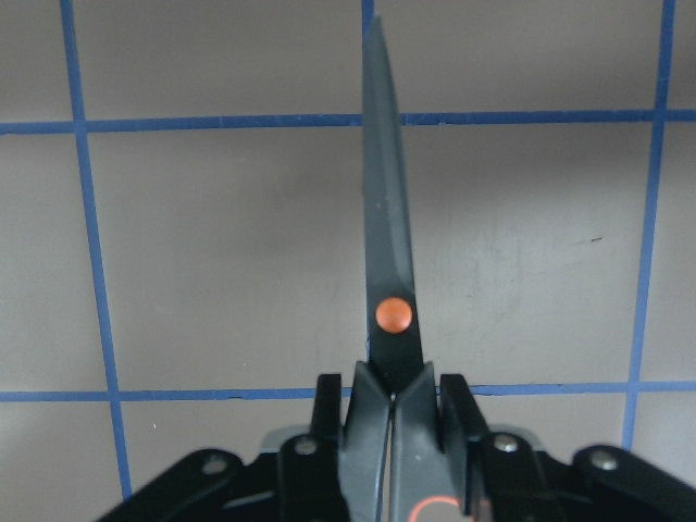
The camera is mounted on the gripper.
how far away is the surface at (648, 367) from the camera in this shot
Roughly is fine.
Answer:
around 45 centimetres
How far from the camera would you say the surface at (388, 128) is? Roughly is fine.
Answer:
around 14 centimetres
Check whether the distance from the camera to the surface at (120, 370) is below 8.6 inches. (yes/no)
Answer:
no
